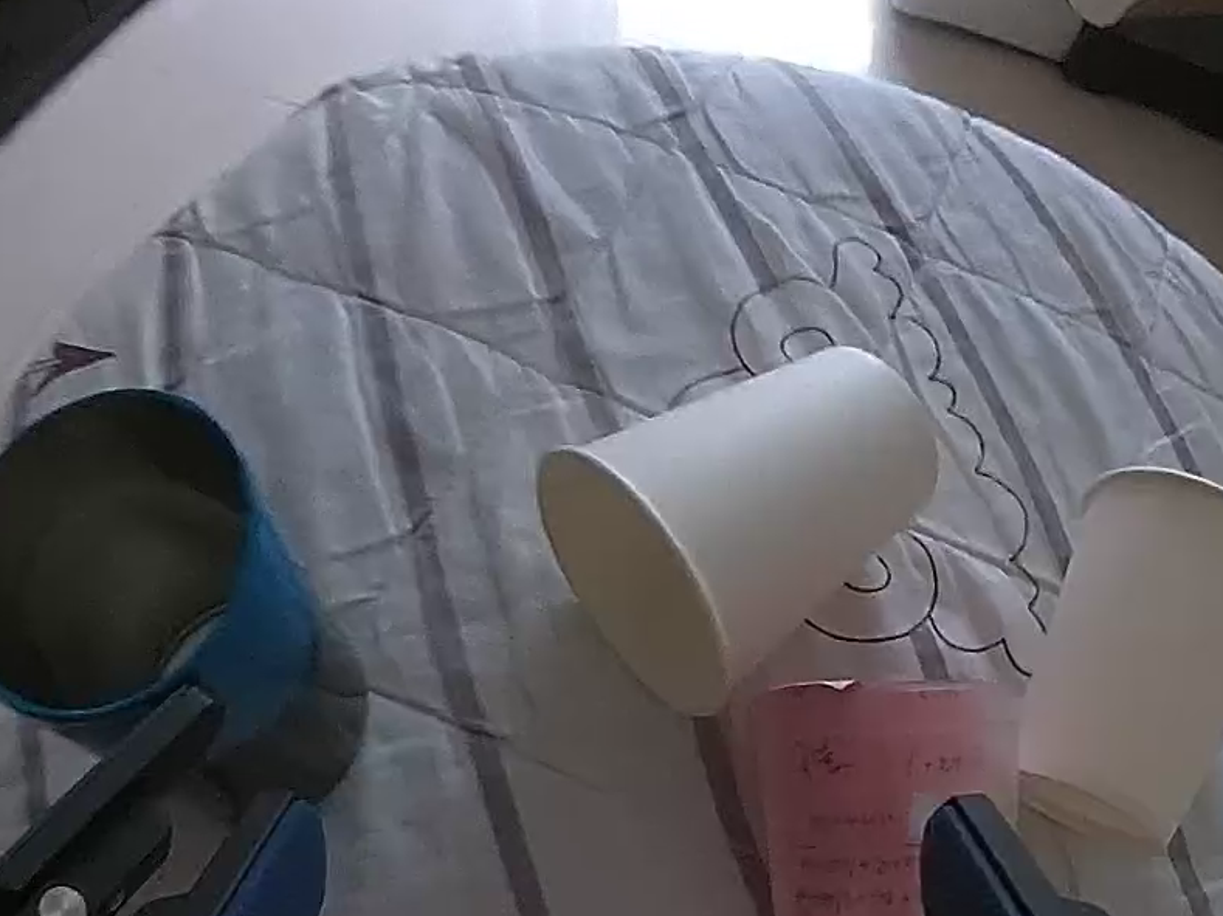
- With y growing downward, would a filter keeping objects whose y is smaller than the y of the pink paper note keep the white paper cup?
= yes
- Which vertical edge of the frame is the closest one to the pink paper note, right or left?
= right
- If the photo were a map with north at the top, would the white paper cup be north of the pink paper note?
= yes
